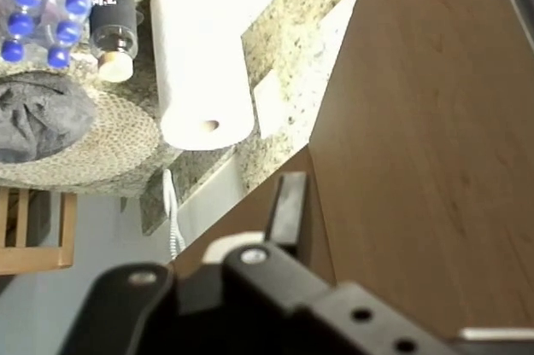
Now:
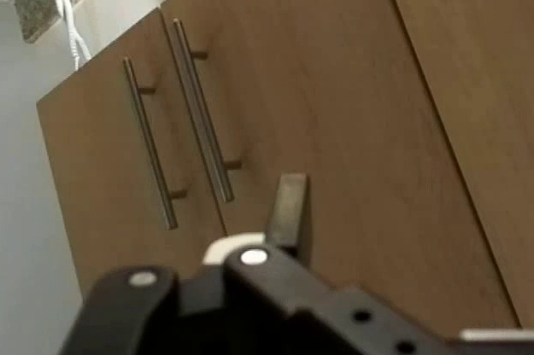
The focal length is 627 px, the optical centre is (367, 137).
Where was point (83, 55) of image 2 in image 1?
[179, 249]
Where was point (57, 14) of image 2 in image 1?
[165, 214]
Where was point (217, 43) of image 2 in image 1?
hidden
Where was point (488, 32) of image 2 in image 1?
out of view
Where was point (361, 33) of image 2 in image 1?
hidden
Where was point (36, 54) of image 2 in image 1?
[150, 246]
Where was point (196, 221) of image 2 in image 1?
out of view
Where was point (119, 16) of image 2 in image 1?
[211, 219]
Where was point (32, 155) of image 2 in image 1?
hidden
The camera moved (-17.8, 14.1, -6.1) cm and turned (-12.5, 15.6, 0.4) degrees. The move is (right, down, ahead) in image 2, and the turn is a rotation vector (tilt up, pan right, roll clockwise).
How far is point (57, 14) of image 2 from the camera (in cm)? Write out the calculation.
Match in image 1: (165, 214)
Lens distortion: small
Without the rotation = (165, 214) rotated by (12.5, -15.6, -0.4) degrees = (-47, 79)
Parallax in x = -47 − 57 = -104 px
Pixels from centre = -47 − 367 = -414 px
Depth = (focal length × move right − pixels from centre × move ahead) ÷ parallax = (627 × (-17.8) − (-414) × (-6.1)) ÷ (-104) = (-11160.6 − 2525.4) ÷ (-104) = -13686 ÷ (-104) = 131.6 cm
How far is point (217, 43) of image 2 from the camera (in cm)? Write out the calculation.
Match in image 1: hidden, so can't triangulate
Depth ≈ 66.6 cm
